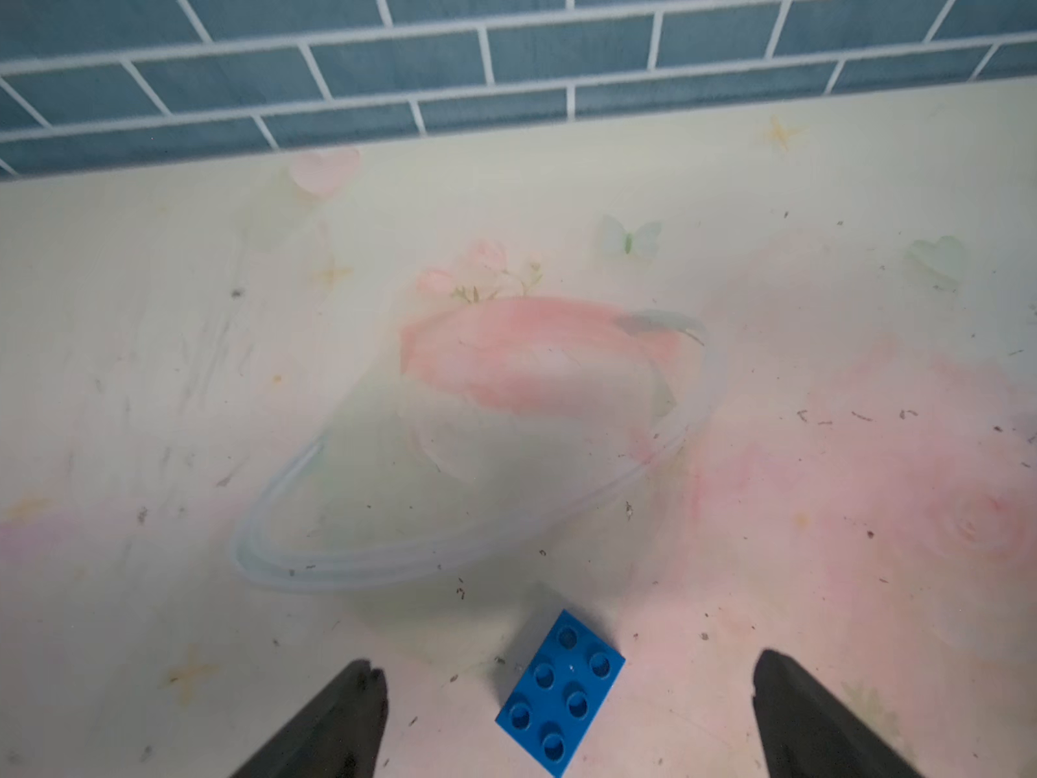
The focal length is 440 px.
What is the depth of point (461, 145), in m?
0.32
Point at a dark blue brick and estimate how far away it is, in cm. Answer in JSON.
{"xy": [433, 60], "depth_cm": 31.1}
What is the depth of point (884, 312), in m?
0.26
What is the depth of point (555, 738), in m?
0.17
